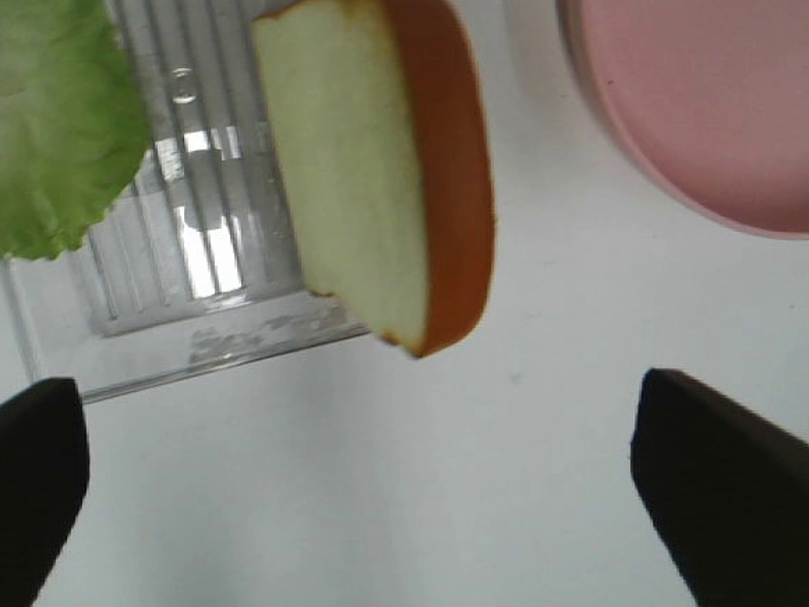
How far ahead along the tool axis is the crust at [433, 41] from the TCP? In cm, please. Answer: The crust at [433, 41]: 6 cm.
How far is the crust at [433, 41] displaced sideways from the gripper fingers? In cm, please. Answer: 2 cm to the right, roughly.
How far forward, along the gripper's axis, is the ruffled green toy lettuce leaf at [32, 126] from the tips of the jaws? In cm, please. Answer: The ruffled green toy lettuce leaf at [32, 126]: 15 cm.
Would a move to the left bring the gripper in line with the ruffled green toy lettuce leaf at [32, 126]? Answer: Yes
